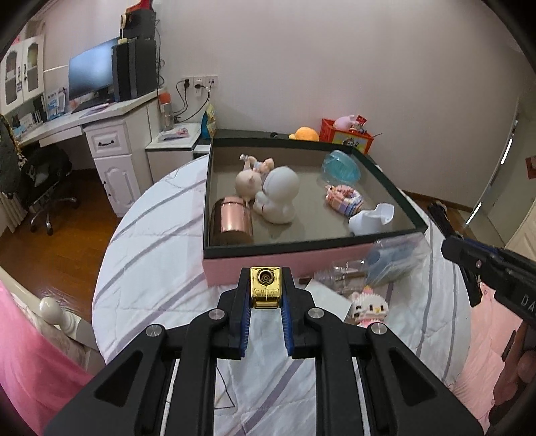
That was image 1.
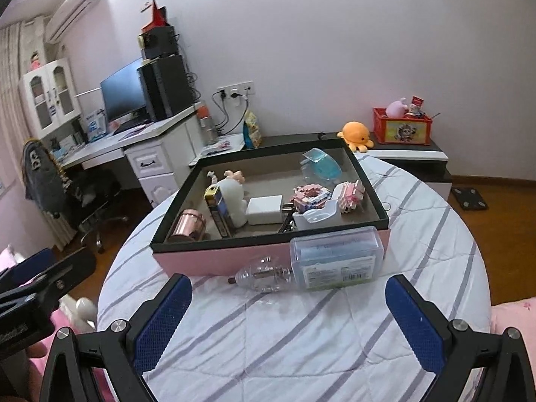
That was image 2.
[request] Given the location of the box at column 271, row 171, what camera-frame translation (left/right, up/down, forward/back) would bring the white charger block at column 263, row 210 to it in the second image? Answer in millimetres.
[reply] right 3 / up 74 / forward 121
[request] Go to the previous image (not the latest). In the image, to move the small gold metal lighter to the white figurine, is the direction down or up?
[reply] up
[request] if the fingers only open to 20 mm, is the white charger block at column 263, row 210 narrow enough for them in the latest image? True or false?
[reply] false
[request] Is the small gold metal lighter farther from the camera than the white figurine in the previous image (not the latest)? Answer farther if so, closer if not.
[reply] closer
